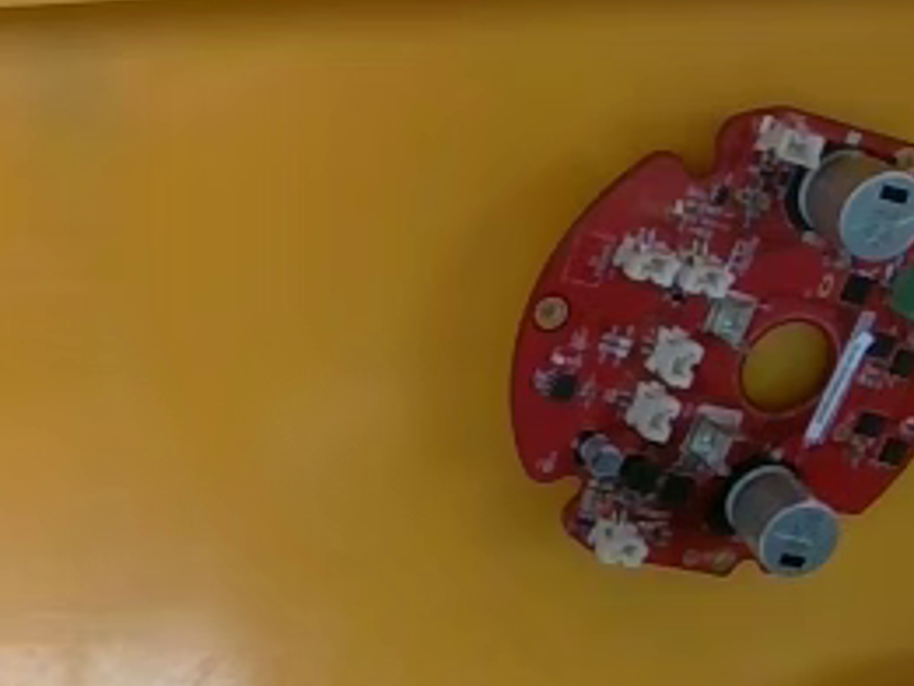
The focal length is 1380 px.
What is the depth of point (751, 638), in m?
0.286
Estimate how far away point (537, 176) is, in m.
0.252
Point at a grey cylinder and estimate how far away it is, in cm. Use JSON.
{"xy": [859, 208], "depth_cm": 22.9}
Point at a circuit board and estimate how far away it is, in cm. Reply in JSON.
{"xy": [632, 355], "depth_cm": 25.0}
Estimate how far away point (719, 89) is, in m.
0.247
